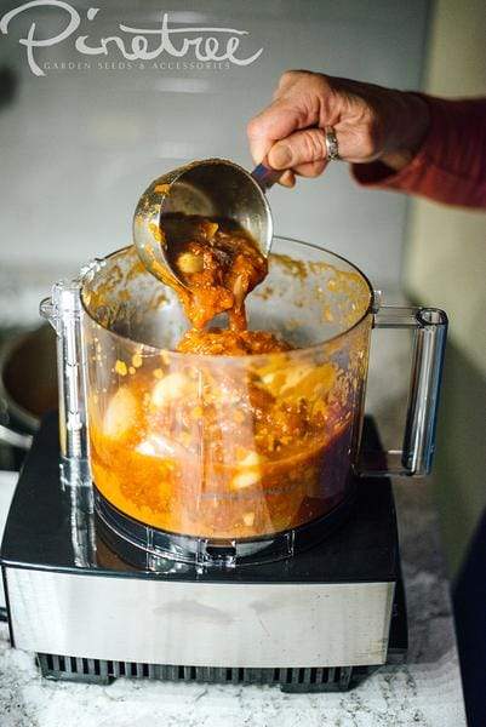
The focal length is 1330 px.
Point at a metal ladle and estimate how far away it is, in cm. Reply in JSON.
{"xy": [203, 201], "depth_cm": 88.7}
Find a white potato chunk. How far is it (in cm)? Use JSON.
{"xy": [120, 413], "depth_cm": 83.8}
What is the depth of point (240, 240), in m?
0.900
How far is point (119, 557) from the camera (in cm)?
84.1
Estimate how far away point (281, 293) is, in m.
0.989
